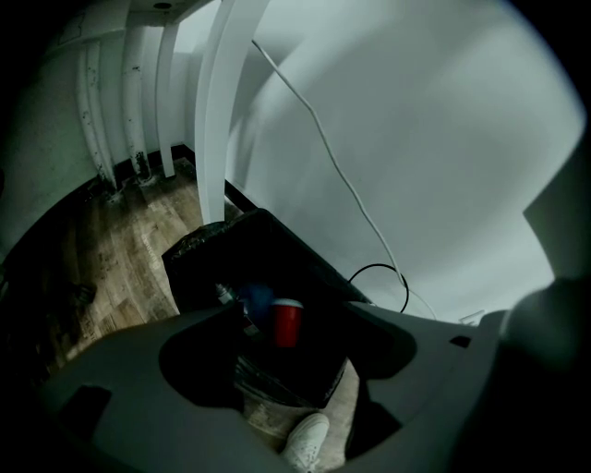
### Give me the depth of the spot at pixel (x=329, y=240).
~0.425 metres

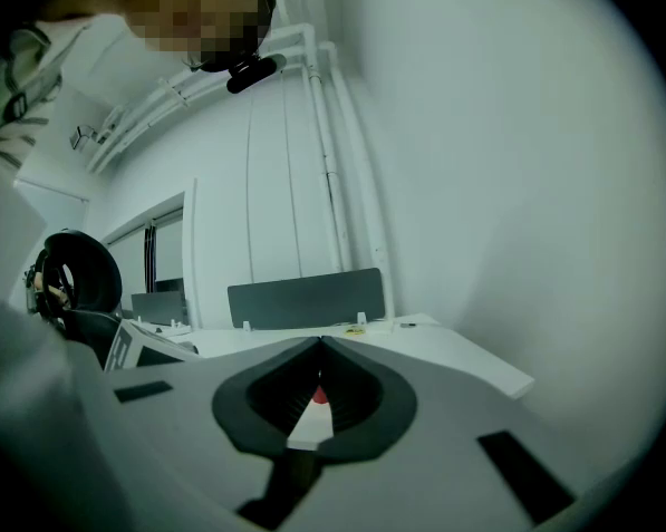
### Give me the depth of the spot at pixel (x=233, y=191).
~0.962 metres

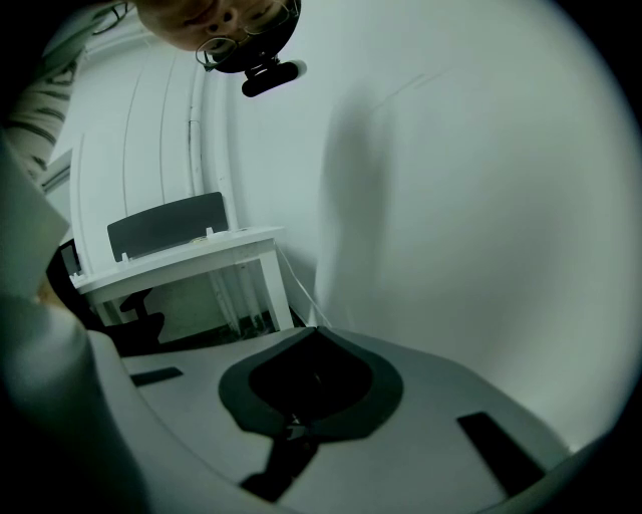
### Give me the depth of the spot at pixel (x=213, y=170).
~0.806 metres

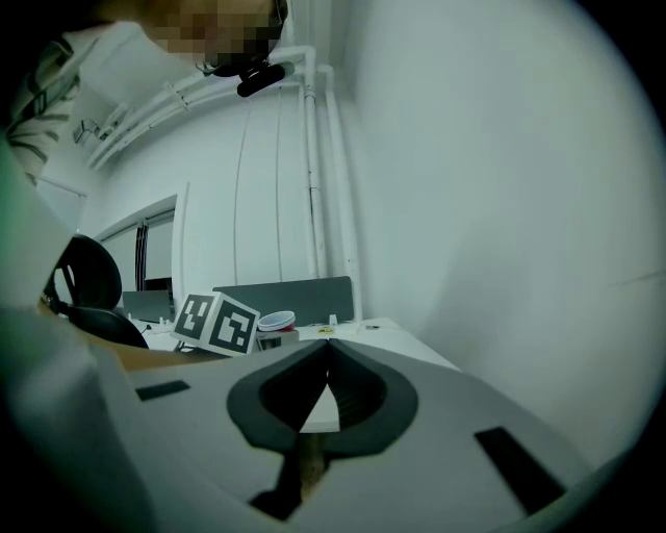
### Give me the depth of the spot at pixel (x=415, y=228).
~0.652 metres

